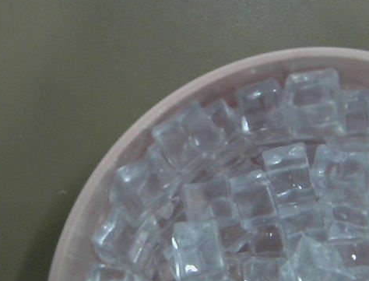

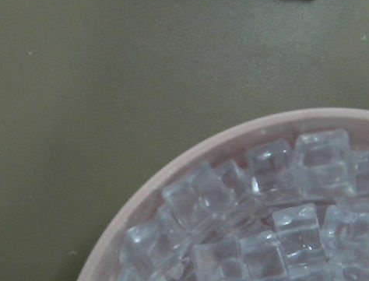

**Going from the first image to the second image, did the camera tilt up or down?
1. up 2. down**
1

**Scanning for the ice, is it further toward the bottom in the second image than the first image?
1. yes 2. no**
1

